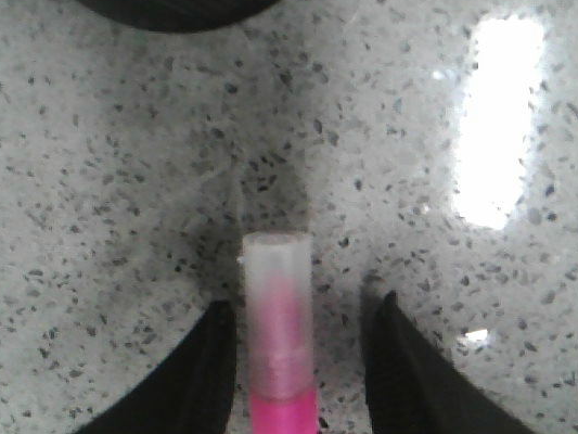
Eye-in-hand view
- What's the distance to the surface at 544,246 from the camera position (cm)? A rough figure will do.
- 12 centimeters.
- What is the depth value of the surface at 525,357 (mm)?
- 122 millimeters.
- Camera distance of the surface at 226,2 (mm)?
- 100 millimeters.
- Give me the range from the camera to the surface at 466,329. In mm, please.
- 123 millimeters.
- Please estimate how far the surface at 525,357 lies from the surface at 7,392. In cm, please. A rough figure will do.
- 13 centimeters.
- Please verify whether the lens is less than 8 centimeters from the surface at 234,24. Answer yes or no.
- No.
